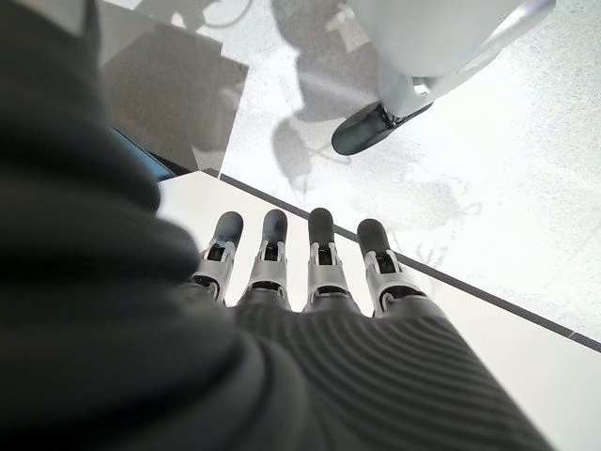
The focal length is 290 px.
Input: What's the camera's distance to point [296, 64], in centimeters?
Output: 56.4 centimeters.
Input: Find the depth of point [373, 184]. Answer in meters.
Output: 0.569 meters.
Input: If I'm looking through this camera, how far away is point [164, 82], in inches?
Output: 25.2 inches.
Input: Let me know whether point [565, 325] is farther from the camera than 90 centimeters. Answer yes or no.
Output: No.
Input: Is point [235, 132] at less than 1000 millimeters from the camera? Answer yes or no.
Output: Yes.
